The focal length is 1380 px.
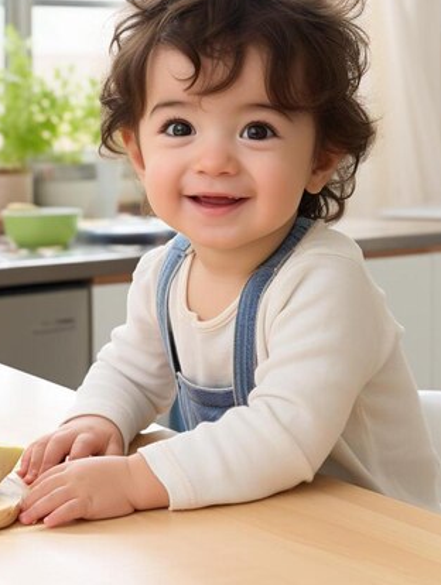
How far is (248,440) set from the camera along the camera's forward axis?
1.03 metres

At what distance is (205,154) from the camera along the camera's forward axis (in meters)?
1.09

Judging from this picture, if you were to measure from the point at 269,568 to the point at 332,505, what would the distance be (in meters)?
0.16

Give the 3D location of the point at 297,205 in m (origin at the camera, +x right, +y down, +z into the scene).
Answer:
(0.06, -0.07, 1.16)

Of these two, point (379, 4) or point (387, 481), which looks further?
point (379, 4)

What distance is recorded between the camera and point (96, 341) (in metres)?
2.38

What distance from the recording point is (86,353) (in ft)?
7.81

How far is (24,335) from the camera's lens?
7.58 feet

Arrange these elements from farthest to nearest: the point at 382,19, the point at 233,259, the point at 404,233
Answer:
the point at 382,19
the point at 404,233
the point at 233,259

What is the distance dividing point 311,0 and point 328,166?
0.15 metres

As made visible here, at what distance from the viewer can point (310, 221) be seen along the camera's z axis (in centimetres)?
121

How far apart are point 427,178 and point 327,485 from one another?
98.2 inches

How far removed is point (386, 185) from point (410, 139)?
135 millimetres

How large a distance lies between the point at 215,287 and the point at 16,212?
5.12 ft

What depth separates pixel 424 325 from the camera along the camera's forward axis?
2.86 metres

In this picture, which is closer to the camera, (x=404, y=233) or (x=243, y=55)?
(x=243, y=55)

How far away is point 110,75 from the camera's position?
120cm

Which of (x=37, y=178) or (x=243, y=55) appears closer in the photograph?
(x=243, y=55)

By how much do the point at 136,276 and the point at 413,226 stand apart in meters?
1.75

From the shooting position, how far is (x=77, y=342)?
7.75ft

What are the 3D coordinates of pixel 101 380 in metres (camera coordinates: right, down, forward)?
(-0.11, 0.08, 1.26)

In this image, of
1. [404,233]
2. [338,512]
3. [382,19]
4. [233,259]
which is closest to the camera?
[338,512]

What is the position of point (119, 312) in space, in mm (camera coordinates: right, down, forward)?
(-177, 36, 2412)
